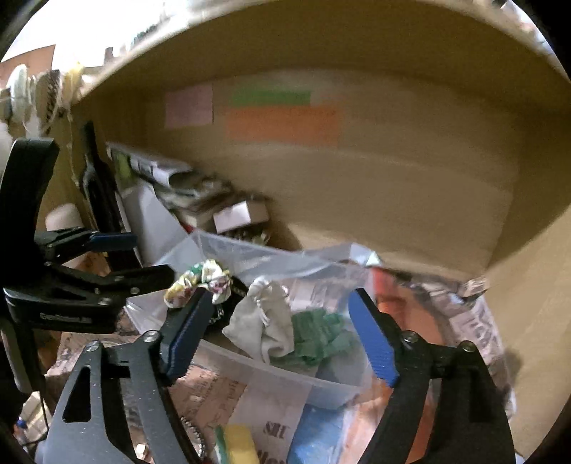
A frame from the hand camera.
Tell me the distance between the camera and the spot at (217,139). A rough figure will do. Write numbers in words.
Three hundred eighty-two millimetres.

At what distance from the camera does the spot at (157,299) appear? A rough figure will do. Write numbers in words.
Two hundred thirty-eight millimetres.

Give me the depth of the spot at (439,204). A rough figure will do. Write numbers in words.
Two hundred seventy-three millimetres.

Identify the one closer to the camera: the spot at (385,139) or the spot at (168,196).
The spot at (385,139).

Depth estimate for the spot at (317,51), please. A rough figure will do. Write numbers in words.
Two hundred nineteen millimetres.

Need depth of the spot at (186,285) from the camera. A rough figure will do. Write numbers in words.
Two hundred forty-one millimetres.

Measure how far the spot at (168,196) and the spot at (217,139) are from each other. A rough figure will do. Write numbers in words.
One hundred forty-five millimetres.

